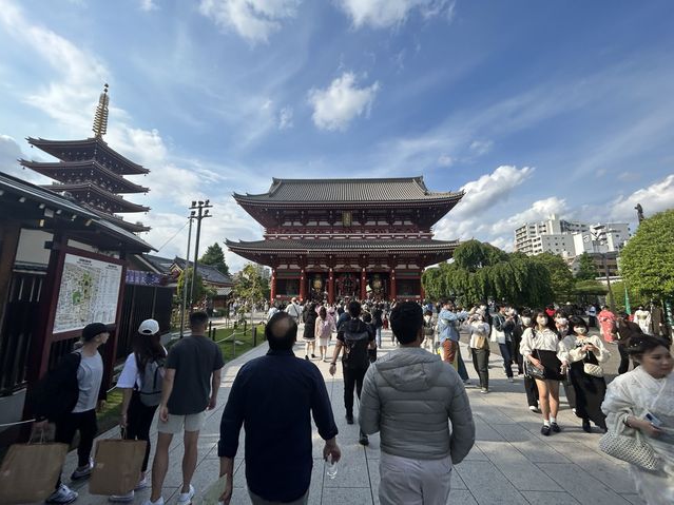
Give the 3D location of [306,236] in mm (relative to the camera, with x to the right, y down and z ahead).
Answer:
(-2556, -1332, 25262)

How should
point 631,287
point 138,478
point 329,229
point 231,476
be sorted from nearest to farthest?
point 231,476 < point 138,478 < point 631,287 < point 329,229

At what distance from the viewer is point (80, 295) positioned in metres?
4.88

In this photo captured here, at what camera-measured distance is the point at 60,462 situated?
2681mm

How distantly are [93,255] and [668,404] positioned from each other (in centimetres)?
724

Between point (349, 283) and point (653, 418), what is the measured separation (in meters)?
23.0

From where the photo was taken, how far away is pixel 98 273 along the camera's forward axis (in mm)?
5327

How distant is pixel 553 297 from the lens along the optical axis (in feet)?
50.5

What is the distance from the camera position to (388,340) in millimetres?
13027

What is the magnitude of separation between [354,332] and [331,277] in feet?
63.8

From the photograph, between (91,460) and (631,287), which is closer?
(91,460)

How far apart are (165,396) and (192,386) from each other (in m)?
0.24

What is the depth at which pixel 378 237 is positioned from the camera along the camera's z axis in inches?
979

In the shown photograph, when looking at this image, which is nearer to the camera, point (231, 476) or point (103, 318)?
point (231, 476)

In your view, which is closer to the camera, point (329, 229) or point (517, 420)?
point (517, 420)

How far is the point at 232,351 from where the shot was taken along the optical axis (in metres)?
10.5

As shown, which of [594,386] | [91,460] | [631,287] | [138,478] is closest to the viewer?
[138,478]

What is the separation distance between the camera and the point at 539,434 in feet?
14.6

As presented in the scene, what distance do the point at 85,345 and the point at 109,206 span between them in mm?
27958

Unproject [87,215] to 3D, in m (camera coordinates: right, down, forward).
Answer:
(-3.74, -0.55, 4.50)

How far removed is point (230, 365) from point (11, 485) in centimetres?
631

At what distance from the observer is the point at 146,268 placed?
1093 cm

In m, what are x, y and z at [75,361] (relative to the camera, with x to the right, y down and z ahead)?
(-2.71, 1.12, 3.11)
